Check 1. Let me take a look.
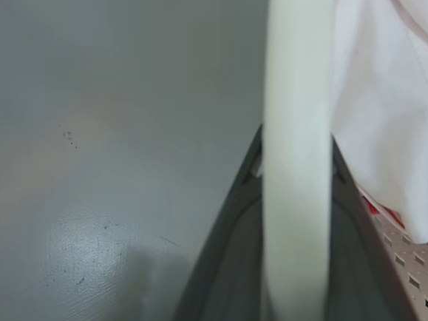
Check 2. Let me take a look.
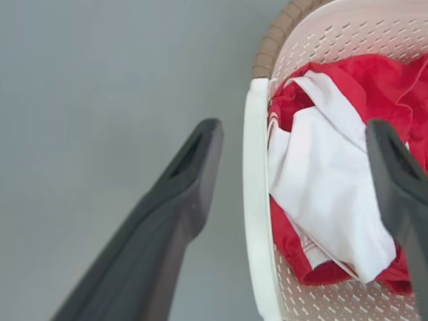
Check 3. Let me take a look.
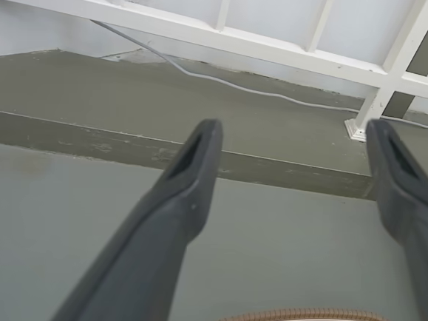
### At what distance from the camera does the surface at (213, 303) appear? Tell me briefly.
The surface at (213, 303) sits about 58.5 centimetres away.

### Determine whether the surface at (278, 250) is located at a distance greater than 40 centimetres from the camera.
Yes.

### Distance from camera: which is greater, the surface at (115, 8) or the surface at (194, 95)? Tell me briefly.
The surface at (194, 95) is further.

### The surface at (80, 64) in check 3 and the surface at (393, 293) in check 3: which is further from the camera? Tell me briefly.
The surface at (80, 64) in check 3 is the farther one.

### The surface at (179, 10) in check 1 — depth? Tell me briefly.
33.8 centimetres.

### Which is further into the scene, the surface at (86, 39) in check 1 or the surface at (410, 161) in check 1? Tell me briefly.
The more distant is the surface at (86, 39) in check 1.

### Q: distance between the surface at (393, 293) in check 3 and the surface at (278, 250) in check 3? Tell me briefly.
22.1 centimetres

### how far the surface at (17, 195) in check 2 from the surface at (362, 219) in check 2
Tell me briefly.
26.1 centimetres or so.

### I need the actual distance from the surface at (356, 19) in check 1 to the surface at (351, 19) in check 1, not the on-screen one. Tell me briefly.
The distance is about 0.3 centimetres.

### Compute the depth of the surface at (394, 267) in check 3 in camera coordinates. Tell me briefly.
Depth: 67.0 centimetres.

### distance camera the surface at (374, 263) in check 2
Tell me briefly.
That's 22.3 centimetres.

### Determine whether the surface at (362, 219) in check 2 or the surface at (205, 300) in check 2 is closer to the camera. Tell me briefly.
The surface at (362, 219) in check 2 is in front.

